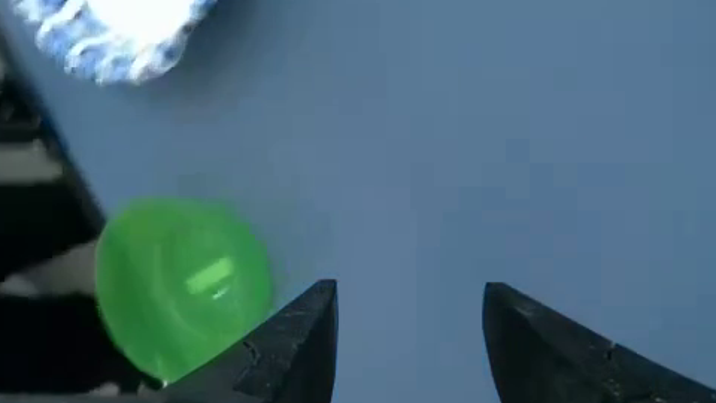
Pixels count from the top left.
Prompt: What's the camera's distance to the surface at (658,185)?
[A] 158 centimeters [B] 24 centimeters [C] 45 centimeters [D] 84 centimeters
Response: B

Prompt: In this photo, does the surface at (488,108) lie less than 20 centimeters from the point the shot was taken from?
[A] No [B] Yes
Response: A

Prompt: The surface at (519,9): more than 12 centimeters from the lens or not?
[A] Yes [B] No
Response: A

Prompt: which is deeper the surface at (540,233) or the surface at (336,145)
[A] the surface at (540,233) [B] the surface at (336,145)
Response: B

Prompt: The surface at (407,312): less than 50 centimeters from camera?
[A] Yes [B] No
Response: A

